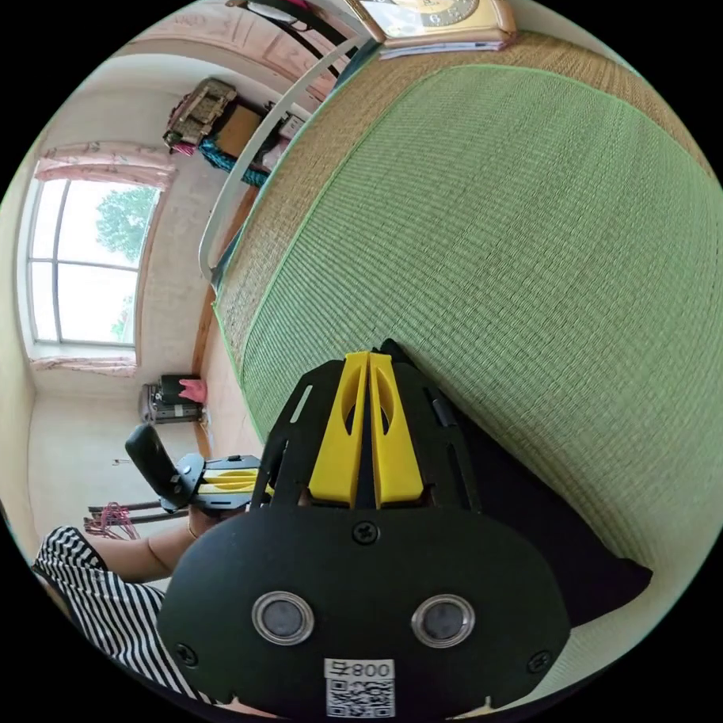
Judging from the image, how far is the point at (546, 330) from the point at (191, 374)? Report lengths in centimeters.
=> 383
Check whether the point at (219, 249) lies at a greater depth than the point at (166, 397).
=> No
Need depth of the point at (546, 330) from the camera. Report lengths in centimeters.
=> 11
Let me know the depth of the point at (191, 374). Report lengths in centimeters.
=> 281
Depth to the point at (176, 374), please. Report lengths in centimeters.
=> 269
